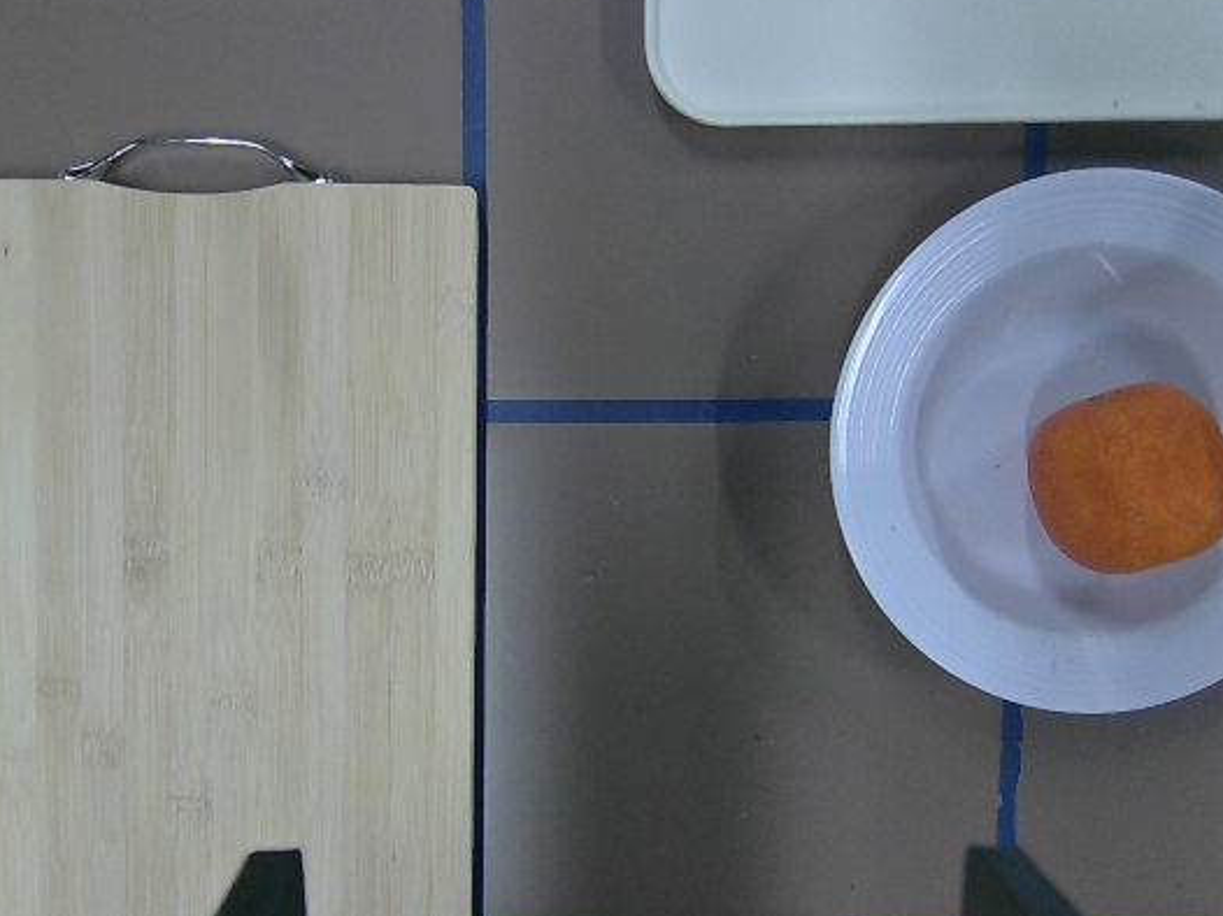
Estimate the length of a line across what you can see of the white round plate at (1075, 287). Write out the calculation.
True size ≈ 21.7 cm
Opposite edges: (1054, 175), (1054, 707)
Size in the image = 707 - 175 = 532 px
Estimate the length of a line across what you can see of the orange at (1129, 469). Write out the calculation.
True size ≈ 6.8 cm
Opposite edges: (1105, 395), (1161, 564)
Size in the image = √((1161 - 1105)² + (564 - 395)²) = 178 px
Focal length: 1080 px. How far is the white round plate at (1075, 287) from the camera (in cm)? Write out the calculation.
Distance from the camera = focal length × true size / size in the image = 1080 × 21.7 / 532 = 44.1 cm
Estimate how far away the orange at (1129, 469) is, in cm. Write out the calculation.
Distance from the camera = focal length × true size / size in the image = 1080 × 6.8 / 178 = 41.3 cm
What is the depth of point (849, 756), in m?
0.479
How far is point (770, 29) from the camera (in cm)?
45.1
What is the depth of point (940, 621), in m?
0.444
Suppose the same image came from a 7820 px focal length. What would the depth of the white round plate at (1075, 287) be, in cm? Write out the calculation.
Distance from the camera = focal length × true size / size in the image = 7820 × 21.7 / 532 = 319.0 cm
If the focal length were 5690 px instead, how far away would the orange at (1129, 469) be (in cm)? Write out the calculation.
Distance from the camera = focal length × true size / size in the image = 5690 × 6.8 / 178 = 217.4 cm
